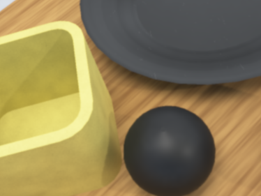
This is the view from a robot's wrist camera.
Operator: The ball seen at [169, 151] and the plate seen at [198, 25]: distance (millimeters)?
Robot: 151 millimeters
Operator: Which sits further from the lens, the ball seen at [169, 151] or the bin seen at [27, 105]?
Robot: the bin
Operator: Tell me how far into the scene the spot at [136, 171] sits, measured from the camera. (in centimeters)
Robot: 20.2 centimeters
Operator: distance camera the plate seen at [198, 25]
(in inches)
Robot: 12.1 inches
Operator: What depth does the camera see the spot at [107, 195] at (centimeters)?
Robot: 24.1 centimeters
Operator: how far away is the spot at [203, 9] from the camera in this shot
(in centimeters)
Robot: 31.6 centimeters
